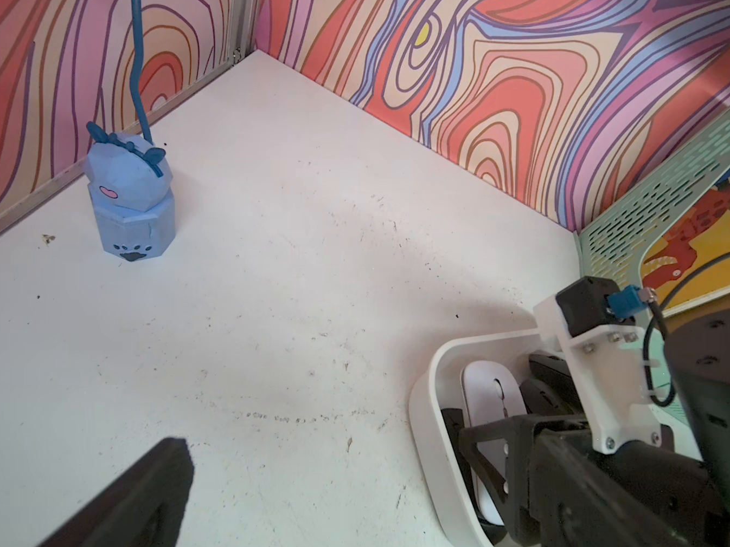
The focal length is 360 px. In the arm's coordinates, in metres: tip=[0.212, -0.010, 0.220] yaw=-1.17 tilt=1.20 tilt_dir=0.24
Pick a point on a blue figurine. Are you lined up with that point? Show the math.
Blue figurine: at (132, 203)
Where the gripper would land if it went straight down: (240, 535)
Gap right in the image ≈ -0.129 m
Gap up in the image ≈ 0.184 m
Image right, in the arm's axes = (cos(yaw), sin(yaw)) = (cos(-1.17), sin(-1.17)) = (0.390, -0.921)
Image up, in the arm's axes = (-sin(yaw), cos(yaw)) = (0.921, 0.390)
Move = gap right × image right + gap up × image up = -0.129 × (0.390, -0.921) + 0.184 × (0.921, 0.390) = (0.119, 0.191) m
Goal = tip + move = (0.212, -0.010) + (0.119, 0.191) = (0.331, 0.181) m
Distance to move = √(0.119² + 0.191²) = 0.225 m
Lined up (within 0.02 m)? 0.225 ≥ 0.02, so no
